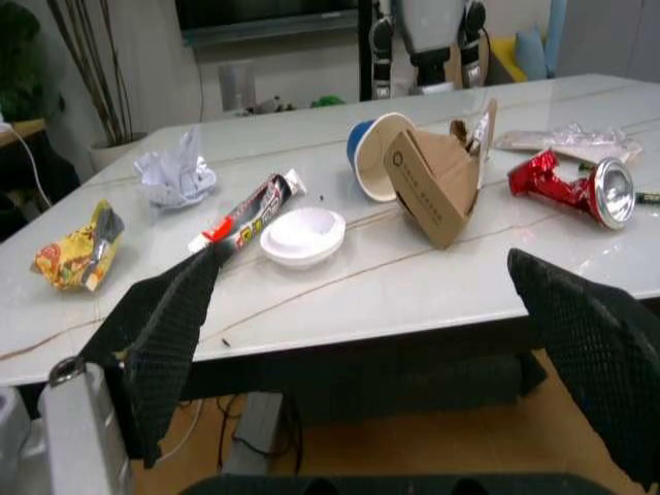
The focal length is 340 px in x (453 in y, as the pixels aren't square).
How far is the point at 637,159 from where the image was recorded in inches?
18.68

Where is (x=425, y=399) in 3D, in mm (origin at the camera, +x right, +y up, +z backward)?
(336, -396, -1156)

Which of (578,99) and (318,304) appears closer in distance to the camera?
(318,304)

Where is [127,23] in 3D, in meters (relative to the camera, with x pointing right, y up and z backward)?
(-1.427, 1.190, -2.344)

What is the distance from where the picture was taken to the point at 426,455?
106.0cm

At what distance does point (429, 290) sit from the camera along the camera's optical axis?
304 mm

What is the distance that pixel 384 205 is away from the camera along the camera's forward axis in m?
0.442

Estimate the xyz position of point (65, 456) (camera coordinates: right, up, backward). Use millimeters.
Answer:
(-43, -26, -54)

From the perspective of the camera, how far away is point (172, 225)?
17.92 inches

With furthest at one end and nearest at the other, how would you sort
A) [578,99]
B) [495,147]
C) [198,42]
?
[198,42] → [578,99] → [495,147]

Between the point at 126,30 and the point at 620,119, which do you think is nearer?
the point at 620,119

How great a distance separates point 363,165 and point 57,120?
10.001ft

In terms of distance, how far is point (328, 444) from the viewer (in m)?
1.111

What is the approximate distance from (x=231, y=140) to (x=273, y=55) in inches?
76.65

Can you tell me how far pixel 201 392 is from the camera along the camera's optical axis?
0.931ft

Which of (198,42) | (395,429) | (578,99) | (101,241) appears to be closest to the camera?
(101,241)

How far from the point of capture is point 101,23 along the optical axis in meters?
2.305

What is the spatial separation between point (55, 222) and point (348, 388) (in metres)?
0.876

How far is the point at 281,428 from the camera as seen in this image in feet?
3.845

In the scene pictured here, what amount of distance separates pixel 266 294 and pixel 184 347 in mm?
231

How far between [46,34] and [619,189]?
3202 millimetres

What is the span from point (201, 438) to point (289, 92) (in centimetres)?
200.3

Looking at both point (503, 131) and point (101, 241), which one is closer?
point (101, 241)
